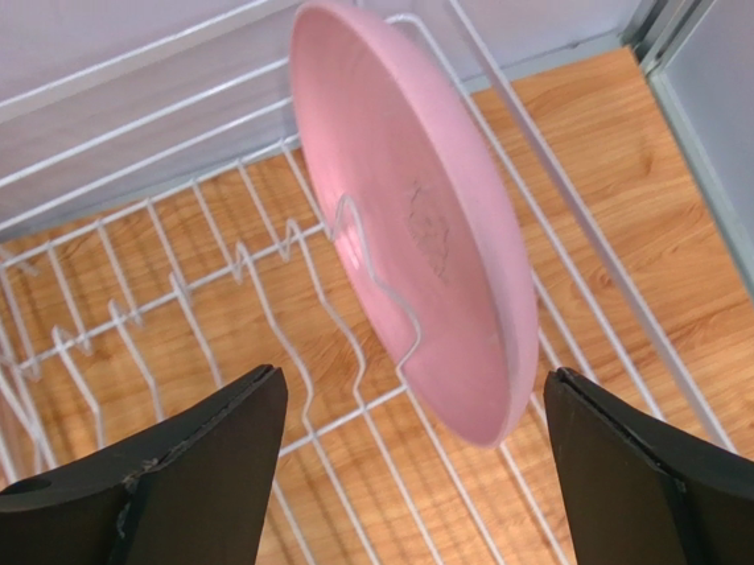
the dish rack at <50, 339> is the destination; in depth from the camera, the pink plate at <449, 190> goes farther
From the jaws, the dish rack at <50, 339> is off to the left as seen in the photo.
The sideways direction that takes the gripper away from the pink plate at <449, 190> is left.
